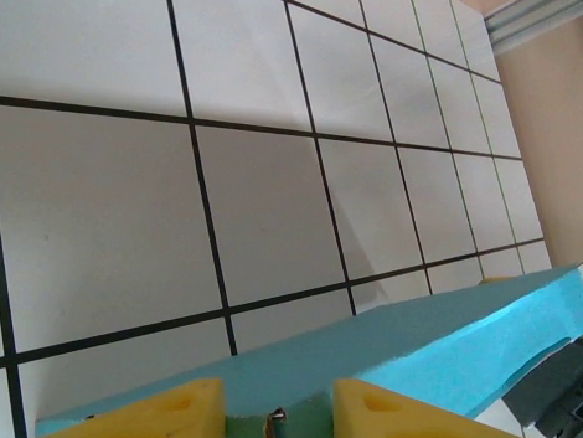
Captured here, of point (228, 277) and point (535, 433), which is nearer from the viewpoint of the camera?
point (228, 277)

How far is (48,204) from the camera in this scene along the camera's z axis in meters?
0.193

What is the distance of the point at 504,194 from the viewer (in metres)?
0.545

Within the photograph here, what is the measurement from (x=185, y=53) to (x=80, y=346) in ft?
0.528

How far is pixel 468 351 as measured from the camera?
0.144 meters

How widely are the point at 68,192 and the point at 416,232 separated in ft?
0.890

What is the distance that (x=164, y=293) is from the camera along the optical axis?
22.0 cm

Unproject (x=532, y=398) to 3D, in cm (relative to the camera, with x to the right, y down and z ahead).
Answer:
(12.5, 9.3, 25.8)

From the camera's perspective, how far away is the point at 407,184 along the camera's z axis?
0.400 metres

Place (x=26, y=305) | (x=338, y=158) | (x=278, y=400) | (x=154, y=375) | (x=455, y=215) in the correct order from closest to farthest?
(x=278, y=400) → (x=26, y=305) → (x=154, y=375) → (x=338, y=158) → (x=455, y=215)

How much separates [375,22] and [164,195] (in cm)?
28.3

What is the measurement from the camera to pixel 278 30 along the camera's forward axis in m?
0.328

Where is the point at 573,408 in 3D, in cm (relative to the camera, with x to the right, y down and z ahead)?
(14.1, 9.5, 24.9)

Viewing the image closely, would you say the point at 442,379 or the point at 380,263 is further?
the point at 380,263

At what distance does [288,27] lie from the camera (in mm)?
336

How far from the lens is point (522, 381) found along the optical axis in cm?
25.9

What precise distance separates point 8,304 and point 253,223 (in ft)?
0.427

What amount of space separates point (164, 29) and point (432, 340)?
0.210 m

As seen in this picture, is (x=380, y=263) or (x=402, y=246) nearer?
(x=380, y=263)

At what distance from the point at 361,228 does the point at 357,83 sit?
0.392 ft

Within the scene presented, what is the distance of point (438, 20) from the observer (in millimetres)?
533

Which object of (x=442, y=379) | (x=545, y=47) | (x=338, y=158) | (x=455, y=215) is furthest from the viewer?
(x=545, y=47)

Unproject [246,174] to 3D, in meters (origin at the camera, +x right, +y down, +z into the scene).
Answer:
(-0.026, -0.025, 0.275)
